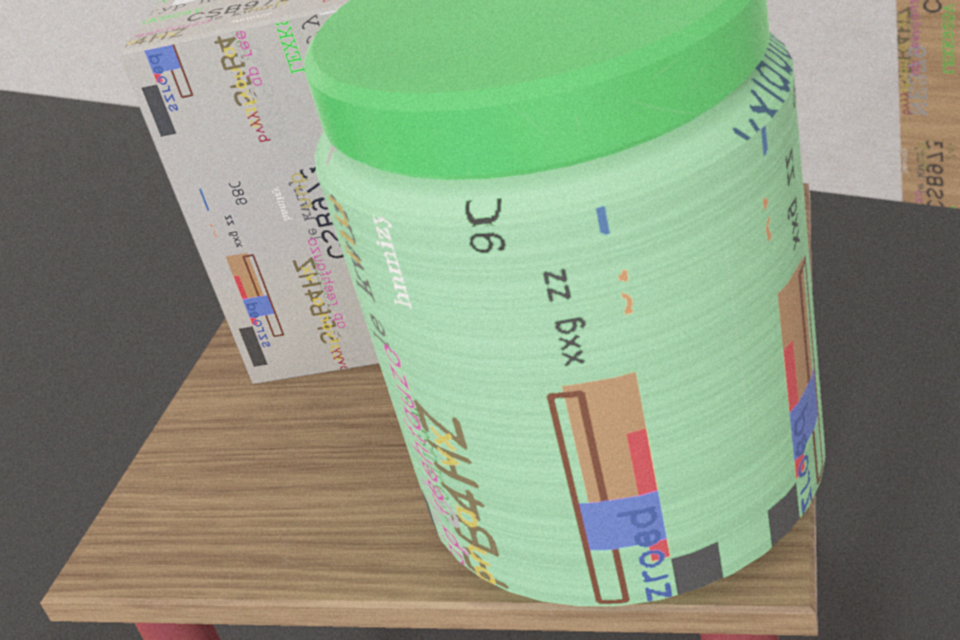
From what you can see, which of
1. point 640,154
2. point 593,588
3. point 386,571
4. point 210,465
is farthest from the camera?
point 210,465

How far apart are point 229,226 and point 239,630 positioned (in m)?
0.193

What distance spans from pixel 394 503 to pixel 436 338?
0.084m

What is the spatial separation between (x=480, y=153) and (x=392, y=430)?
0.432ft

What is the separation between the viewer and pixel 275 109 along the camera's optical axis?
28.4 cm

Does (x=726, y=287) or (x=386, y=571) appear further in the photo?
(x=386, y=571)

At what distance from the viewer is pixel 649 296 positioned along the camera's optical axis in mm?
191

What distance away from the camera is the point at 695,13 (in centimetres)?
18.3

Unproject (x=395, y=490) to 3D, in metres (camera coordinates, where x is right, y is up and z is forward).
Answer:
(-0.020, -0.040, 0.280)

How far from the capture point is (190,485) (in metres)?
0.299

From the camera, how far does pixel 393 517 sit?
0.895ft

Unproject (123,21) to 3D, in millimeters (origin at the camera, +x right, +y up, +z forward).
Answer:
(-1188, 995, 3992)

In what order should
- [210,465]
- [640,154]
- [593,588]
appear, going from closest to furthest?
[640,154]
[593,588]
[210,465]

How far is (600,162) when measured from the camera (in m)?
0.183

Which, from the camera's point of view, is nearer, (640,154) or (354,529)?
(640,154)

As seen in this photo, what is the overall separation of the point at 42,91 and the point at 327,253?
11.671 feet

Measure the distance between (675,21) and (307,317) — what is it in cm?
16.1

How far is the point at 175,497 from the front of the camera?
0.297 metres

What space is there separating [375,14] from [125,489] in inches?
5.89

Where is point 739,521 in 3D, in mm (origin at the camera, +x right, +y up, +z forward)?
(48, -38, 223)

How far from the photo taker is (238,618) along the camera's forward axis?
0.264m

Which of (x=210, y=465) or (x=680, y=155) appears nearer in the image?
(x=680, y=155)

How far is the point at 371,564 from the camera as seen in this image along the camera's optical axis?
0.858 feet
